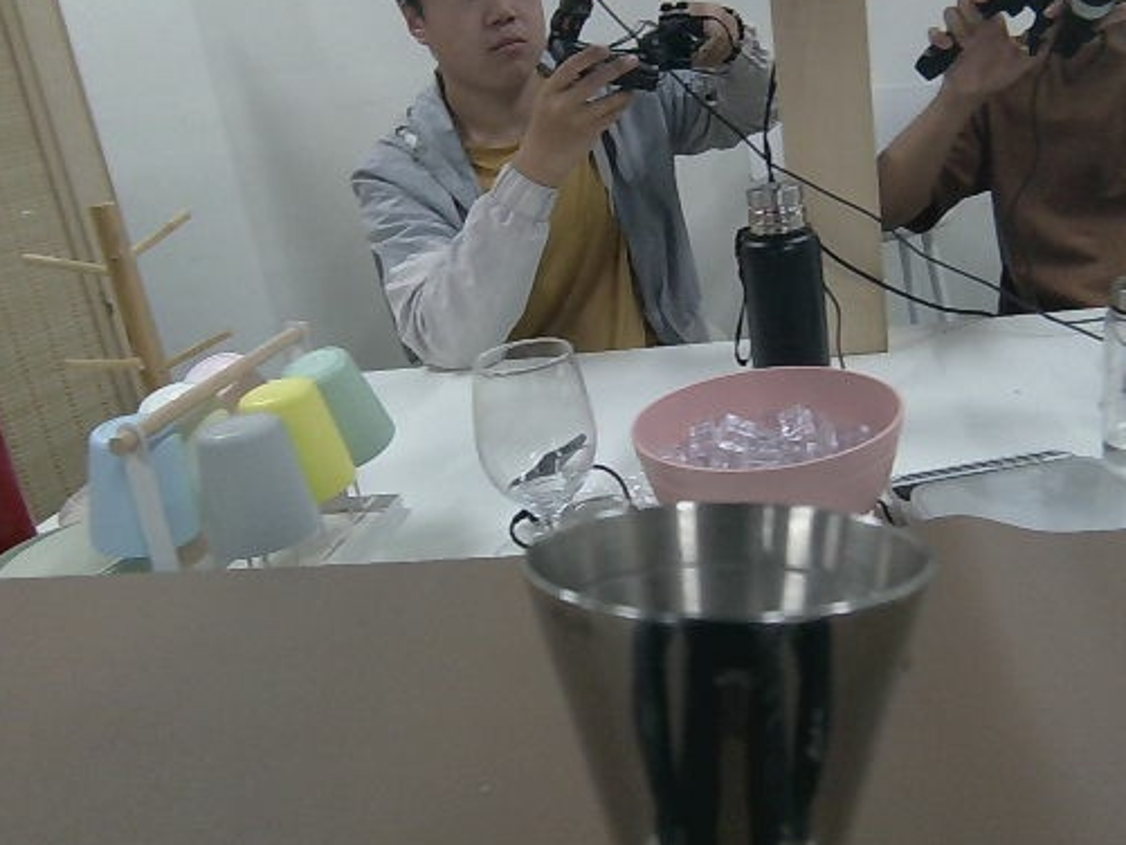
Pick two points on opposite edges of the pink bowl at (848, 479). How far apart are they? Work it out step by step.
True span: about 19.2 cm
Opposite edges: (632, 429), (897, 442)
Span in pixels = sqrt((897 - 632)^2 + (442 - 429)^2) = 265 px
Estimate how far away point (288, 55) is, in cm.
243.4
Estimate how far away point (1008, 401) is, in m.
0.959
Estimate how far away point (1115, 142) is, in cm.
141.7
